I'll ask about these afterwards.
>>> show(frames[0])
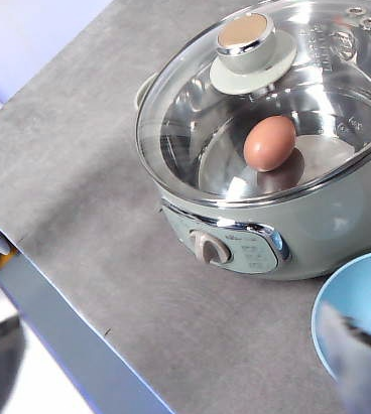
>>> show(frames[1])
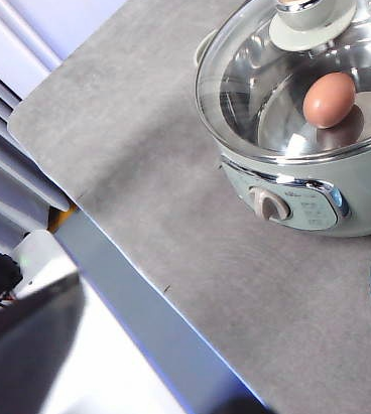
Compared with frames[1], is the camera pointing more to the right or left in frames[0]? right
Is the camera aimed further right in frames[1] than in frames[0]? no
